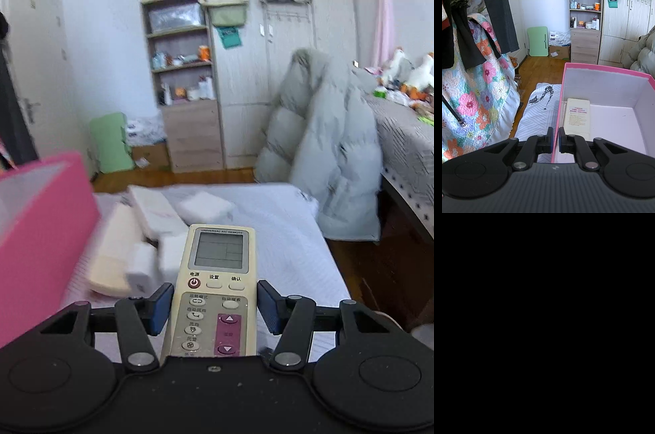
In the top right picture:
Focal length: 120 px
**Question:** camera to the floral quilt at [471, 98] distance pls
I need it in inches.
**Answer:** Its depth is about 24.2 in.

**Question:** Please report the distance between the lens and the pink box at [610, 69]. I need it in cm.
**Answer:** 21.0 cm, roughly.

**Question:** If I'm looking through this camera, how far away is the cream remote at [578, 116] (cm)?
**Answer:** I'd say 24.5 cm.

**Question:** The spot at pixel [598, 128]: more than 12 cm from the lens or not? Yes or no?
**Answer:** yes

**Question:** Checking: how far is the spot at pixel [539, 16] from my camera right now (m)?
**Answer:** I'd say 1.721 m.

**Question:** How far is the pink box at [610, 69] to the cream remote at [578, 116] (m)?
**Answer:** I get 0.116 m.

